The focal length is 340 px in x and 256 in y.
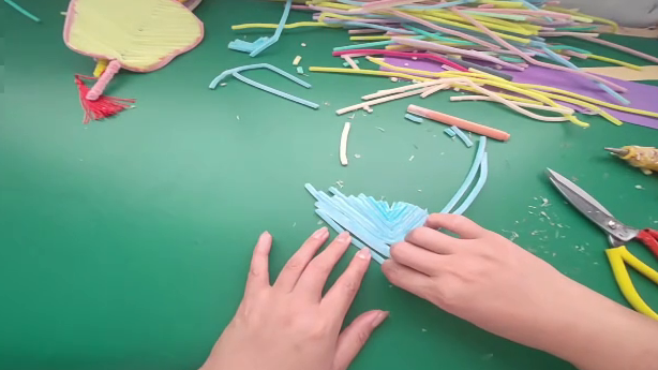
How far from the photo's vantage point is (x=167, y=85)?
15.59 inches

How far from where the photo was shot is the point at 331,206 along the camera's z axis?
327 millimetres

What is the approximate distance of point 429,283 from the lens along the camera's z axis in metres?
0.24

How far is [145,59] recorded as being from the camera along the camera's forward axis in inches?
15.58

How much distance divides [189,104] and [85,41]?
0.497 ft

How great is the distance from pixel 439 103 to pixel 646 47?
0.38 meters

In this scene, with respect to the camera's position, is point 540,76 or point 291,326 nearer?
point 291,326

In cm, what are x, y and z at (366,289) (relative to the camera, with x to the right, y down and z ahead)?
(3.3, 11.3, 30.0)

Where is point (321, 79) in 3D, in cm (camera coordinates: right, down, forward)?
(-0.9, -17.3, 39.6)

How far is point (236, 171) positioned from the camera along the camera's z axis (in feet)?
1.14

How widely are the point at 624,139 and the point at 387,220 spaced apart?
0.33 metres

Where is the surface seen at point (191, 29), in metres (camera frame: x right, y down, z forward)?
(-0.178, -0.266, 0.412)

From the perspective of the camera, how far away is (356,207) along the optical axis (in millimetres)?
326

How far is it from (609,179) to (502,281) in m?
0.25

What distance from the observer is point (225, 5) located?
0.46 meters

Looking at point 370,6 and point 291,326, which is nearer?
point 291,326

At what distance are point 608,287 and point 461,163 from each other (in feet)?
0.63

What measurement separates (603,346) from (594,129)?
1.040 feet

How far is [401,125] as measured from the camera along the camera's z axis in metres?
0.37

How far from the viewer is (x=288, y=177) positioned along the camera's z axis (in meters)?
0.34
